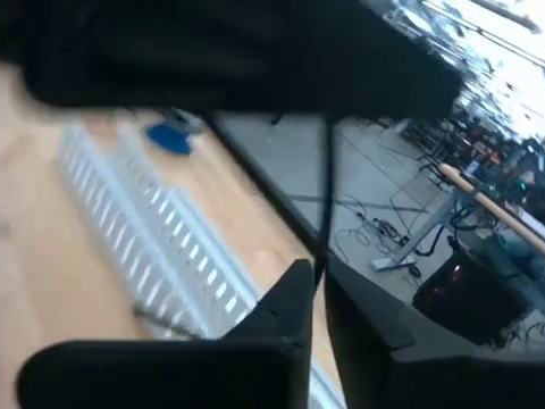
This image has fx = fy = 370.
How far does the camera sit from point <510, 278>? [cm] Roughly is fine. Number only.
210
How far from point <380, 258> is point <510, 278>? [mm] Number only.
843
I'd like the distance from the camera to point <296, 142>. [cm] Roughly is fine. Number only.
384
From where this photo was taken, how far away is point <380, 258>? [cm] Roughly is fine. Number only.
270
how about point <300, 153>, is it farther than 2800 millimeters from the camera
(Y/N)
Y
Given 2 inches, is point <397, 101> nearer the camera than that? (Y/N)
N
